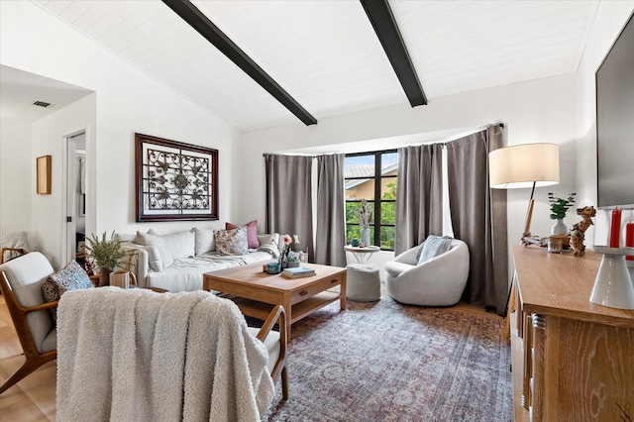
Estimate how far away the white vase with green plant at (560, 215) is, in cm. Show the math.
Edges: (553, 193), (552, 234)
Actual span: about 27.7 cm
Apparent span = sqrt((553 - 552)^2 + (234 - 193)^2) = 41 px
Focal length: about 310 px
Depth = focal length * actual span / apparent span = 310 * 27.7 / 41 = 209.4 cm
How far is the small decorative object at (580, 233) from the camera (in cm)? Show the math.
Edges: (588, 205), (574, 256)
Actual span: about 26.6 cm
Apparent span = sqrt((588 - 574)^2 + (256 - 205)^2) = 53 px
Depth = focal length * actual span / apparent span = 310 * 26.6 / 53 = 155.6 cm
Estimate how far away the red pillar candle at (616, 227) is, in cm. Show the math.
Edges: (616, 208), (614, 247)
Actual span: about 10.3 cm
Apparent span = sqrt((616 - 614)^2 + (247 - 208)^2) = 39 px
Depth = focal length * actual span / apparent span = 310 * 10.3 / 39 = 81.9 cm
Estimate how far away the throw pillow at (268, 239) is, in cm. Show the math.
Edges: (258, 239), (279, 238)
Actual span: about 33.5 cm
Apparent span = sqrt((279 - 258)^2 + (239 - 238)^2) = 21 px
Depth = focal length * actual span / apparent span = 310 * 33.5 / 21 = 494.5 cm
